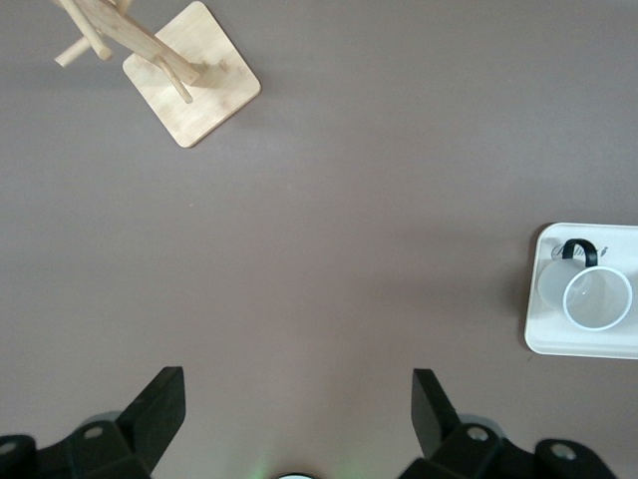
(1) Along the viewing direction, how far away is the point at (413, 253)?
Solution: The depth is 63.2cm.
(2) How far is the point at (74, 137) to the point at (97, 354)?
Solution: Somewhere around 37.8cm.
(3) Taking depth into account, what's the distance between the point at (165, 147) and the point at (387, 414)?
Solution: I get 59.1cm.
